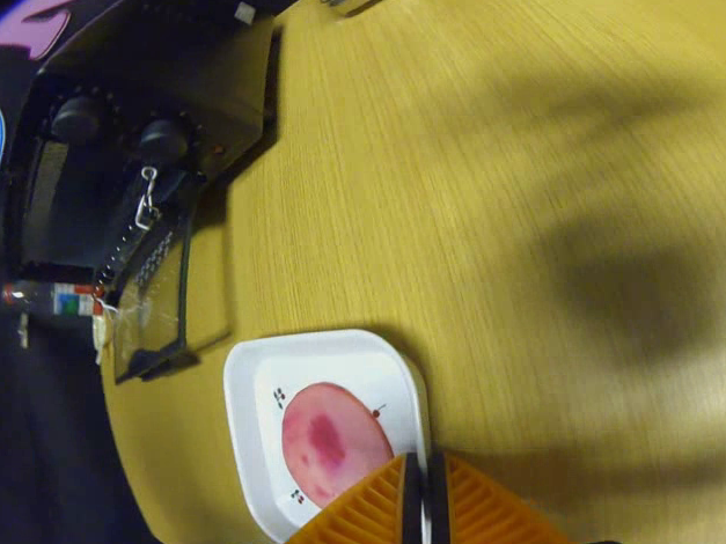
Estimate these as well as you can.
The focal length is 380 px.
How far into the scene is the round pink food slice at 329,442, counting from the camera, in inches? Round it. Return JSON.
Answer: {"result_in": 7}
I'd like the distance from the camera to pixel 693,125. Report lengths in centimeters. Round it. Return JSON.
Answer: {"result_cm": 11}
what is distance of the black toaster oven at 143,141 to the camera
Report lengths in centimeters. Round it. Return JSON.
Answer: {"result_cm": 22}
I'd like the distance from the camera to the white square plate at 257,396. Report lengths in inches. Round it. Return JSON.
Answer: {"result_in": 9}
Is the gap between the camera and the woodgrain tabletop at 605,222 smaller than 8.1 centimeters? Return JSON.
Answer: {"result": false}
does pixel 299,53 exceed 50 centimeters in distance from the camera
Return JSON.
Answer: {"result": false}
